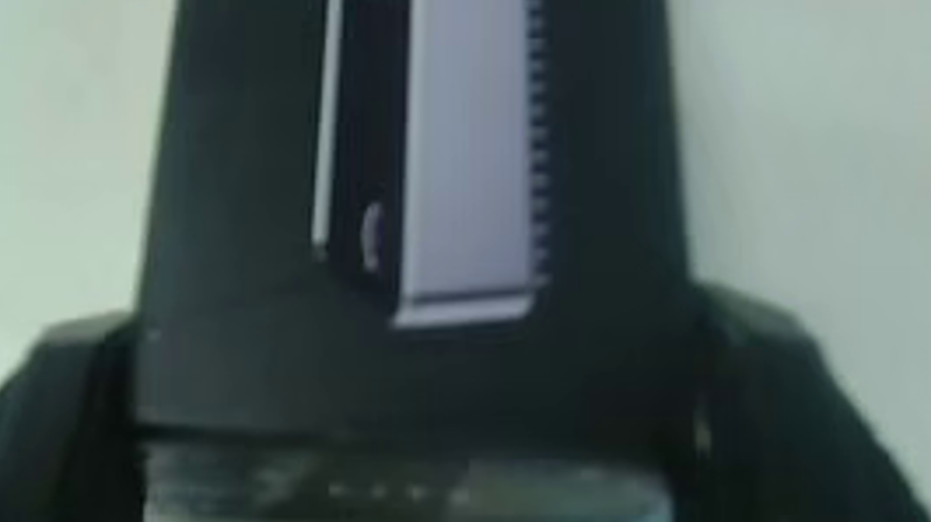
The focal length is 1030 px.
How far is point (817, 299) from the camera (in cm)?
14.0
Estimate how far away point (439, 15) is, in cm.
11.7
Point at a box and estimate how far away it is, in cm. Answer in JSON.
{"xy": [418, 306], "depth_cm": 10.3}
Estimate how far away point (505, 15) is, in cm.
11.7
